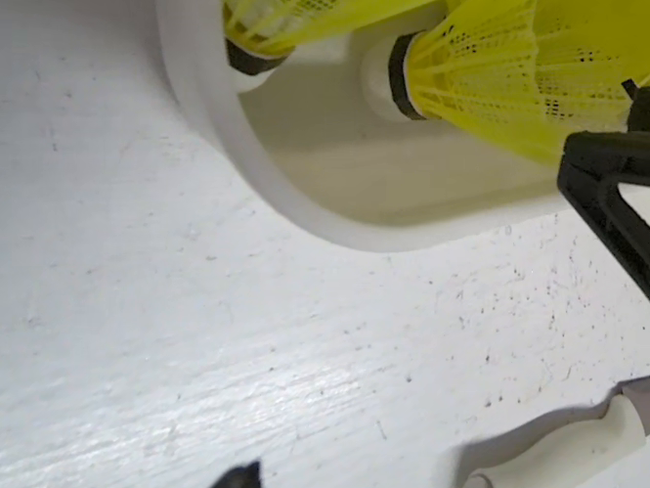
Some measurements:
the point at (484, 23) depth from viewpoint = 17.6 cm
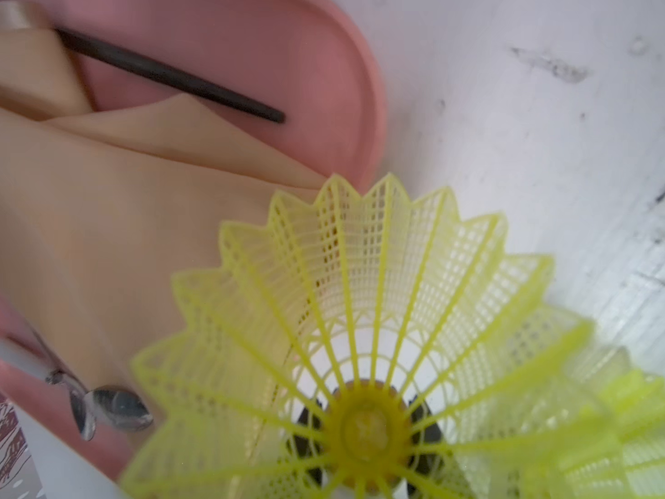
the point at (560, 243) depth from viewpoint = 9.4 cm
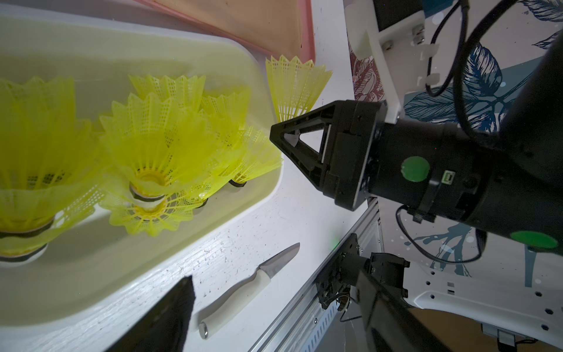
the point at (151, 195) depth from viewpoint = 14.3 cm
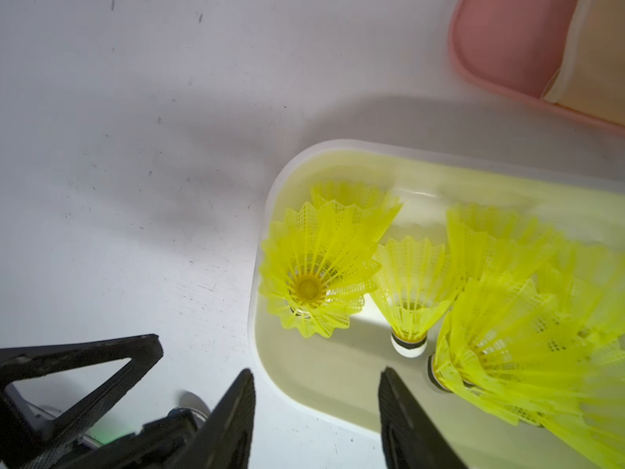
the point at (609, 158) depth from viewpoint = 17.1 cm
